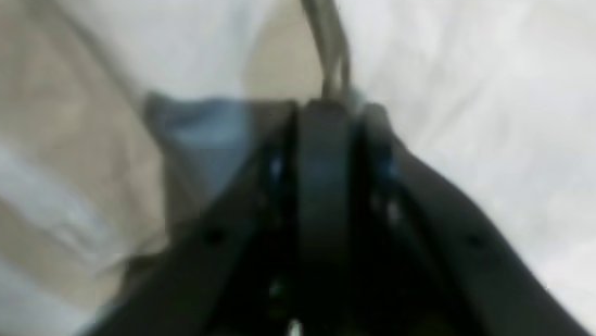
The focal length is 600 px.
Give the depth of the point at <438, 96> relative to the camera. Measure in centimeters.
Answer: Maybe 13.4 cm.
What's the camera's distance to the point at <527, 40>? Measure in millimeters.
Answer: 133 mm from the camera.
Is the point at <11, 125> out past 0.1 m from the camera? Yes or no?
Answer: Yes.
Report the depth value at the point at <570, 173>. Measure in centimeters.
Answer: Somewhere near 14.0 cm.
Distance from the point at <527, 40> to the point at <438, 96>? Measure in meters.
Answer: It comes to 0.024 m.
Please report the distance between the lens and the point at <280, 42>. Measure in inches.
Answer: 4.9 in from the camera.
